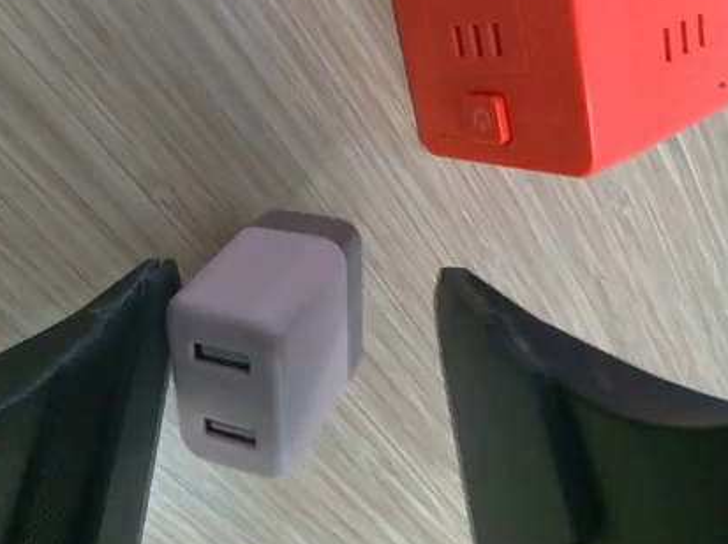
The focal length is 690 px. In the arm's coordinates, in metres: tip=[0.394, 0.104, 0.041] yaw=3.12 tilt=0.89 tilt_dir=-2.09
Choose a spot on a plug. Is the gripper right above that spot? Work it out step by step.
Plug: pixel (267, 324)
Going straight down, the gripper lands at: (305, 285)
Offset right in the image: about -0.021 m
Offset up in the image: about 0.002 m
Image right, in the arm's axes = (cos(yaw), sin(yaw)) = (cos(3.12), sin(3.12)) = (-1.000, 0.022)
Image up, in the arm's axes = (-sin(yaw), cos(yaw)) = (-0.022, -1.000)
Move = offset right * image right + offset up * image up = -0.021 * (-1.000, 0.022) + 0.002 * (-0.022, -1.000) = (0.021, -0.002) m
Goal = tip + move = (0.394, 0.104) + (0.021, -0.002) = (0.415, 0.102) m
Length of the move = sqrt(0.021^2 + (-0.002)^2) = 0.021 m
Lined up (within 0.02 m)? 0.021 >= 0.02, so no
